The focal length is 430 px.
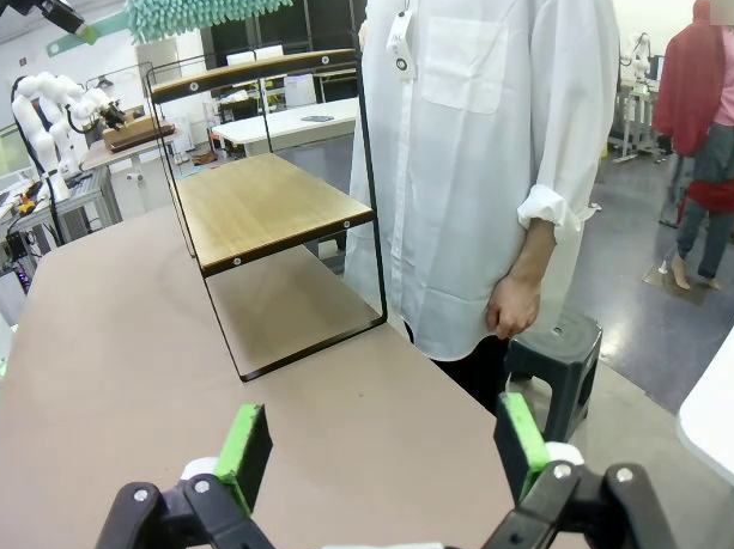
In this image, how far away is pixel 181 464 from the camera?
39.2cm

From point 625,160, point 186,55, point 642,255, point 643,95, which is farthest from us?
point 186,55

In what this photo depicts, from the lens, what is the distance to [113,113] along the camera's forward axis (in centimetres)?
204.4

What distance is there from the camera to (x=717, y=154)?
4.816 ft

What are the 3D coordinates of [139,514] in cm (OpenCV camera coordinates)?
(-5.1, 5.3, 7.6)

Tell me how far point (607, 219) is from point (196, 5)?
9.021 feet

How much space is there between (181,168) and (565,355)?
5042 mm

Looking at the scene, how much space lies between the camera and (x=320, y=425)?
432mm

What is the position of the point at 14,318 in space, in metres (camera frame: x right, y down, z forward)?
(-2.099, 0.246, 1.944)

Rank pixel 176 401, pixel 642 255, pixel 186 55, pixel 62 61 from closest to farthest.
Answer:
1. pixel 176 401
2. pixel 642 255
3. pixel 62 61
4. pixel 186 55

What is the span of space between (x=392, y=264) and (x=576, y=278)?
159.9 centimetres

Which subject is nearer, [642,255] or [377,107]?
[377,107]

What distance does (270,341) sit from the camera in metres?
0.560

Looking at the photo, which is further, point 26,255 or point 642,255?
point 642,255

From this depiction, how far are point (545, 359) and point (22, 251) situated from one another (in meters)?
2.511

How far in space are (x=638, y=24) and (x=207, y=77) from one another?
15.800ft

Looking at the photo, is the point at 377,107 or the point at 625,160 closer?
the point at 377,107

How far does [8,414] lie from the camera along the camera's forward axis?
0.448m

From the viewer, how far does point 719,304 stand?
1656 millimetres

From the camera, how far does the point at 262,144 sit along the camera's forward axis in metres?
1.978

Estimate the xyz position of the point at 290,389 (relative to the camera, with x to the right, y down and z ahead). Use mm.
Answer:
(-89, 133, 481)

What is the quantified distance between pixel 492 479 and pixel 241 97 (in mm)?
5474

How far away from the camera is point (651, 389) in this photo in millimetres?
1327
